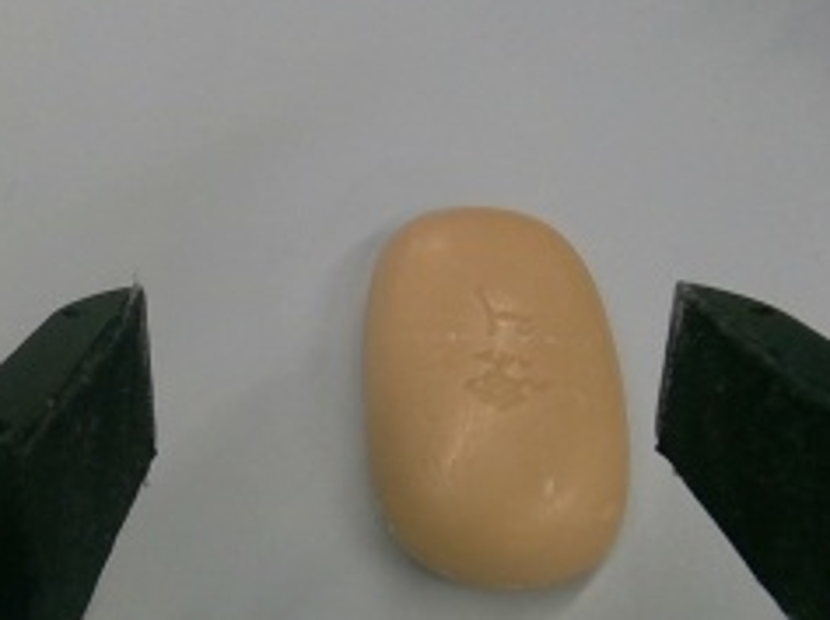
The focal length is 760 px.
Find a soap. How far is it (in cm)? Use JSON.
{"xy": [495, 418], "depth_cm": 15.8}
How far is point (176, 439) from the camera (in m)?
0.178
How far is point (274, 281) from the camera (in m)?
0.202
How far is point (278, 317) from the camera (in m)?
0.196
